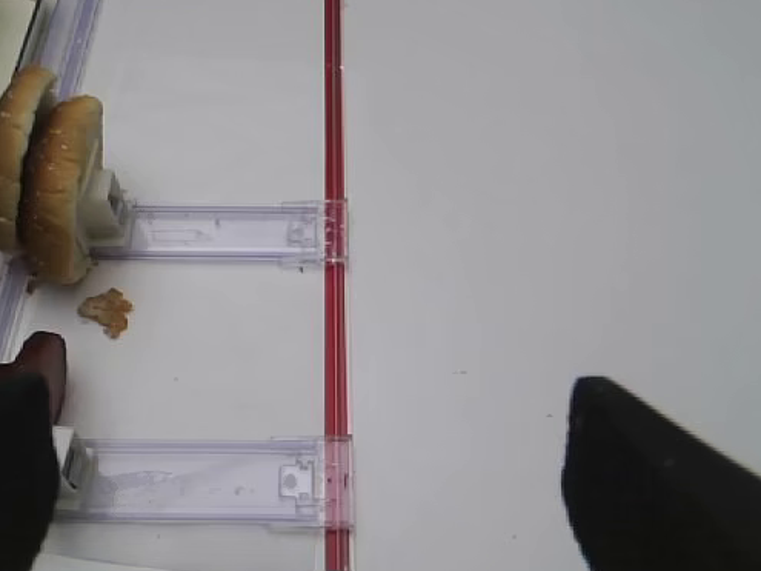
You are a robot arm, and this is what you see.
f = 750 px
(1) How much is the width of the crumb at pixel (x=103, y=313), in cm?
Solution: 2.4 cm.
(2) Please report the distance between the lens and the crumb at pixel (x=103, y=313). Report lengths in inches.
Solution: 14.1 in.
